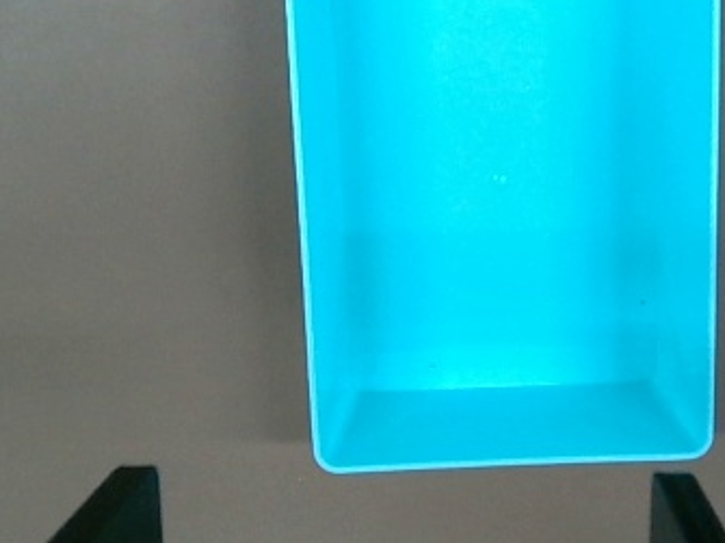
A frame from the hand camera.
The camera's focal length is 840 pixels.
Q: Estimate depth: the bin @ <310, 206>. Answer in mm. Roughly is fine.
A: 480 millimeters.
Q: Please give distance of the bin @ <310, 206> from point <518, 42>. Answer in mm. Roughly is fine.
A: 179 millimeters.
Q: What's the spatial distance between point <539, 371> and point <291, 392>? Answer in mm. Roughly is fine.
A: 175 millimeters.
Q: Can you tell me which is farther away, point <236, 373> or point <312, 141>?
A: Point <236, 373>.
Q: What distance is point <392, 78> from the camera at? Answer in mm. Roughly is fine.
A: 544 millimeters.
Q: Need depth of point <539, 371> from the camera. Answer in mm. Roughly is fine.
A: 583 millimeters.
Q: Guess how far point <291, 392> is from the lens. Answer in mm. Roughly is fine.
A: 610 millimeters.
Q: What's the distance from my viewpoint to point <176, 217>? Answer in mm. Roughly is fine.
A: 587 millimeters.
